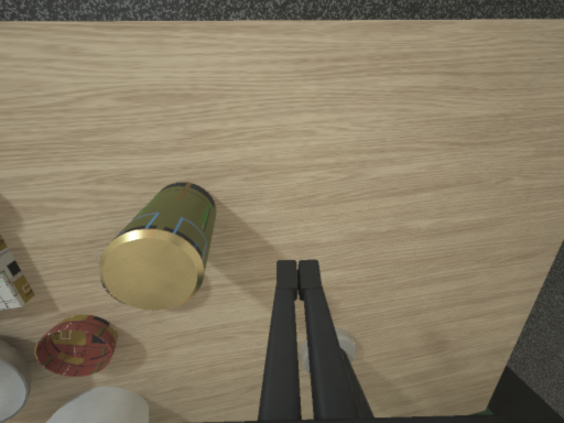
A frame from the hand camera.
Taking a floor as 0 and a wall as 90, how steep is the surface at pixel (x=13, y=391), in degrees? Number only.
46
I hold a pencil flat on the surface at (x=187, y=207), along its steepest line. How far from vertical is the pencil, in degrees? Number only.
0
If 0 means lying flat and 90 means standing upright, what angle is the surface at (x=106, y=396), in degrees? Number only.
73
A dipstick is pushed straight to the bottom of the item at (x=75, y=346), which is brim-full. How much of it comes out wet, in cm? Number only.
2
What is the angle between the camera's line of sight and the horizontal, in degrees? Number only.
66
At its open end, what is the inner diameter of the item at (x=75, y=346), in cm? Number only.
8
